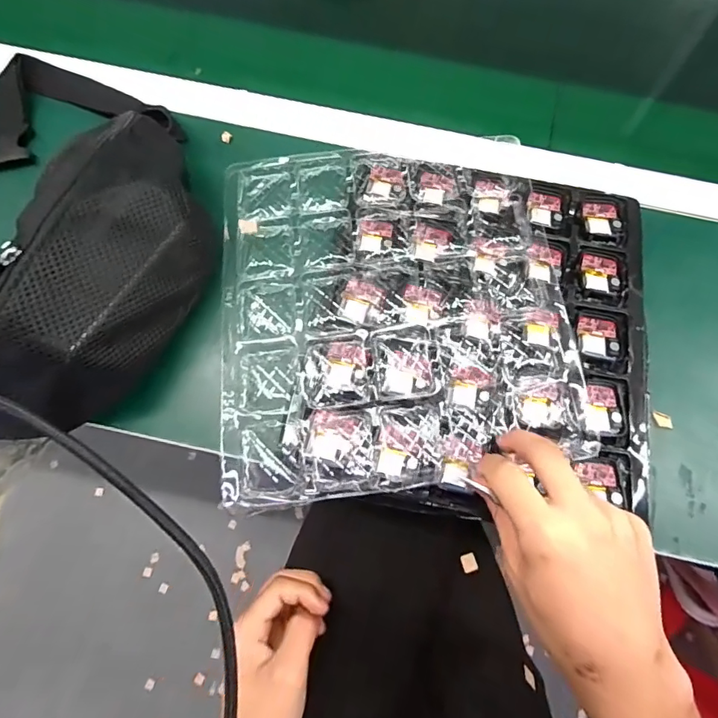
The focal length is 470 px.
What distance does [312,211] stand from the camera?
398 millimetres

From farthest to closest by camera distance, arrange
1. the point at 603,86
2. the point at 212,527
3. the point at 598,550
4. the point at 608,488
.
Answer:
the point at 212,527, the point at 603,86, the point at 608,488, the point at 598,550

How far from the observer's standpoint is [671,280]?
15.35 inches

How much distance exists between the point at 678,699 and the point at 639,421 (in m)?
0.16

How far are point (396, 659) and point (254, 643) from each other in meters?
0.15

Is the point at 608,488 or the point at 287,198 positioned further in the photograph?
the point at 287,198

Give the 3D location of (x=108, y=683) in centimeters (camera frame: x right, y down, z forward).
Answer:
(-44.3, 57.0, 99.6)

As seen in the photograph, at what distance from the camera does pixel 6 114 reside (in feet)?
1.47

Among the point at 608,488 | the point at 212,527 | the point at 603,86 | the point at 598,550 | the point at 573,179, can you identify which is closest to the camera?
the point at 598,550

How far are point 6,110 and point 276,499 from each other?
445mm

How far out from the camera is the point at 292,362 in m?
0.37

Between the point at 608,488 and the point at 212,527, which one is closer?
the point at 608,488

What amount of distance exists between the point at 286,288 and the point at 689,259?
35.6 centimetres

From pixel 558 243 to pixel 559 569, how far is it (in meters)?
0.25

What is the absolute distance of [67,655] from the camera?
3.300ft

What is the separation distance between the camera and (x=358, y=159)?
404mm

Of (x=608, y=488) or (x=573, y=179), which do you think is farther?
(x=573, y=179)

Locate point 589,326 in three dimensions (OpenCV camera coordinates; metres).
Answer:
(0.190, -0.029, 0.368)

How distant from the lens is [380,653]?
18.27 inches

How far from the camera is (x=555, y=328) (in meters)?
0.36

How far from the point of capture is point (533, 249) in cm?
37.8

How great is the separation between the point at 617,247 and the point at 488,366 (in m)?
0.16

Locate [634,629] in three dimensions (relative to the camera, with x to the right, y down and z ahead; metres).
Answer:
(0.148, 0.141, 0.260)
